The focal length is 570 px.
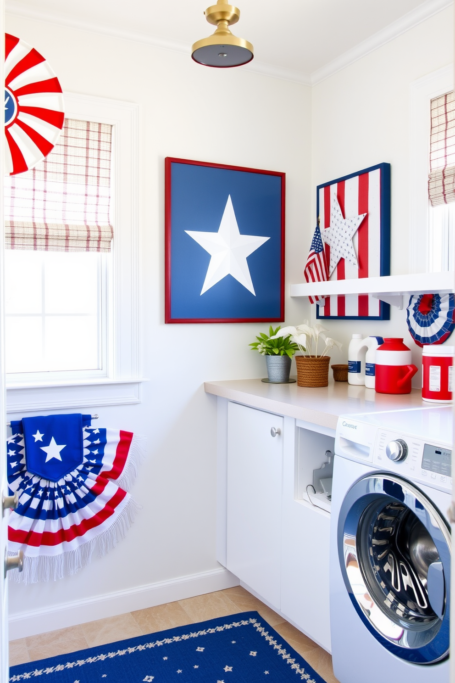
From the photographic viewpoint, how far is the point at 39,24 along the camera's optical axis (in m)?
2.38

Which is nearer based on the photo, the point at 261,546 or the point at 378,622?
the point at 378,622

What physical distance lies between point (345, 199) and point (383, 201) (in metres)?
0.29

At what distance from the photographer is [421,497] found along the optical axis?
1513 millimetres

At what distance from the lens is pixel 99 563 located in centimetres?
255

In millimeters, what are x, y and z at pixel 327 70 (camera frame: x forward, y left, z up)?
(2891, -508, 1379)

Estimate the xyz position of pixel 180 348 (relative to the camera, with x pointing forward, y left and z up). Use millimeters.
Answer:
(2738, 229, -34)

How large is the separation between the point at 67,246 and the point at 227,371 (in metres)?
0.98

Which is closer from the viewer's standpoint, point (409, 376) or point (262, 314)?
point (409, 376)

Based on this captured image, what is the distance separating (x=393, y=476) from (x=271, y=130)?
6.56ft

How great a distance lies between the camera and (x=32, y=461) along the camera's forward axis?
7.70 feet

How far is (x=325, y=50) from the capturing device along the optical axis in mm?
2727

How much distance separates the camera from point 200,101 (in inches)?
108

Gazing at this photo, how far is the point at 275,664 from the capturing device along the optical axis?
2.17 m

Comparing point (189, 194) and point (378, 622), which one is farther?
point (189, 194)

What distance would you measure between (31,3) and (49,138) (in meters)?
0.71

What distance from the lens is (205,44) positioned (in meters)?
1.78

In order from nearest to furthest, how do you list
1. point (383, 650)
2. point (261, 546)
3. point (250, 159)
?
point (383, 650)
point (261, 546)
point (250, 159)

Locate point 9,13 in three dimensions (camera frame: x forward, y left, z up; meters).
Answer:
(2.31, 0.89, 1.33)

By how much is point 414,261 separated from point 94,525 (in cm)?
179

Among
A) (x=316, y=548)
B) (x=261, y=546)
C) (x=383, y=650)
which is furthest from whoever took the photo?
(x=261, y=546)

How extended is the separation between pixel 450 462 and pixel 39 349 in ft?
5.89

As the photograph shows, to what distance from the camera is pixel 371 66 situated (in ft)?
8.68
